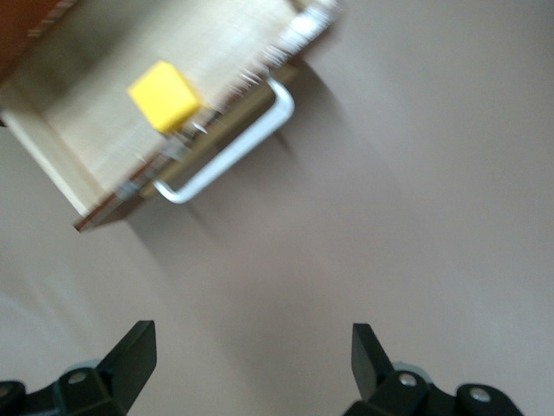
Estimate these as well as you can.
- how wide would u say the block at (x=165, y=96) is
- The estimated width of the block at (x=165, y=96) is 2.4 inches.
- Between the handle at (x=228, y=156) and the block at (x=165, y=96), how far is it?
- Straight-line distance, the block at (x=165, y=96) to the handle at (x=228, y=156): 3.3 inches.
